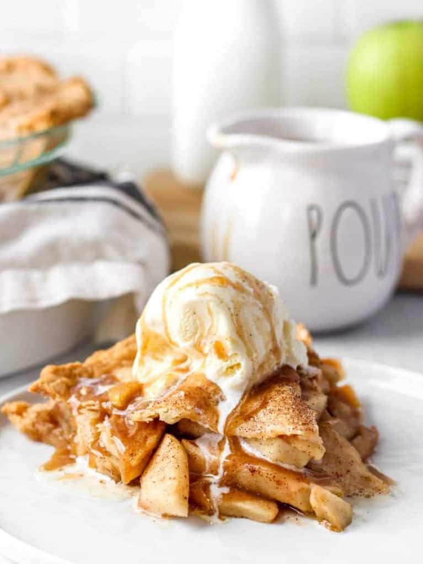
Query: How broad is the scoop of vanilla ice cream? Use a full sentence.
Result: Side to side, the width of the scoop of vanilla ice cream is about 0.055 meters.
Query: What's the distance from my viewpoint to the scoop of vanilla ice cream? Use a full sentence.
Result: Looking through the camera, the scoop of vanilla ice cream is about 0.514 meters away.
